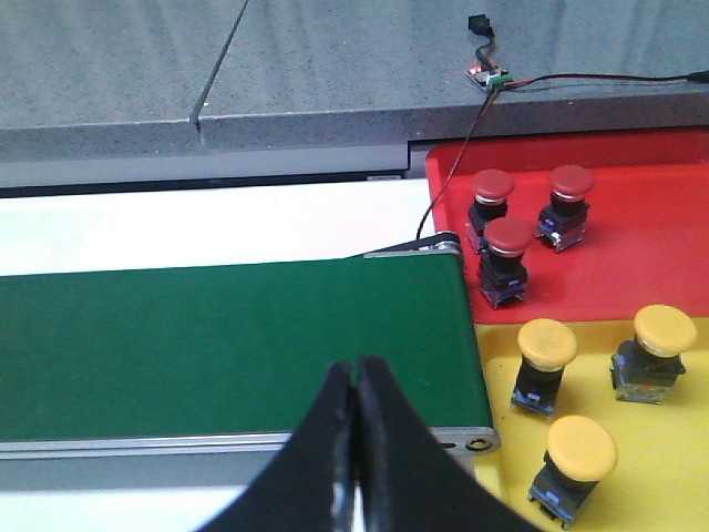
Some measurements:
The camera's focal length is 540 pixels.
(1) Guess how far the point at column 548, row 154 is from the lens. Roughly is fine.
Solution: That's 23 in.
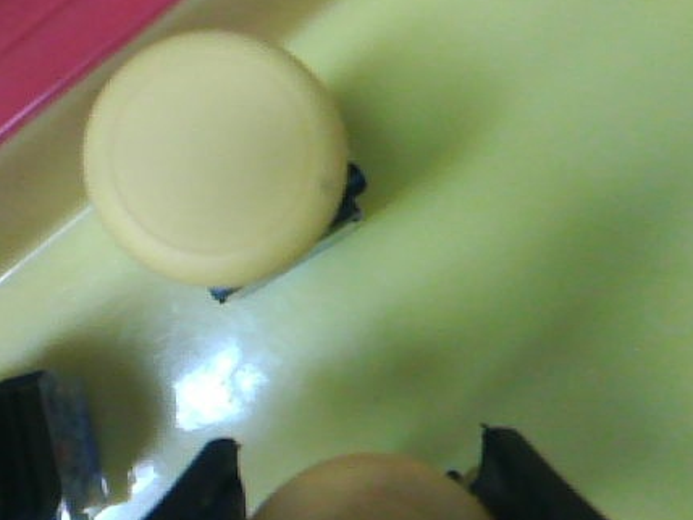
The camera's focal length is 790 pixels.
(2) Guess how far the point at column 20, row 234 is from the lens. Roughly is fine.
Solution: That's 7 in.
